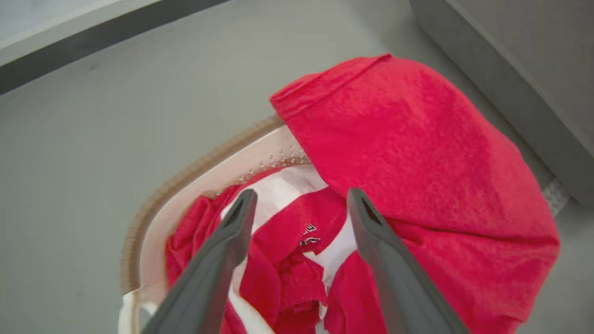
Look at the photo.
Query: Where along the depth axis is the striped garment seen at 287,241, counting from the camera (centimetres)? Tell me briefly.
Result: Roughly 21.8cm from the viewpoint.
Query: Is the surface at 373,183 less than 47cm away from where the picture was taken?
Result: Yes.
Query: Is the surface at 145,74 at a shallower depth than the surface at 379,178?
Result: No.
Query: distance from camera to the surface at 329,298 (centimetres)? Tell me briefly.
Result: Depth: 21.2cm.
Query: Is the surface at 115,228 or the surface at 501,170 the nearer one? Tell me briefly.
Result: It looks like the surface at 501,170 is nearer.
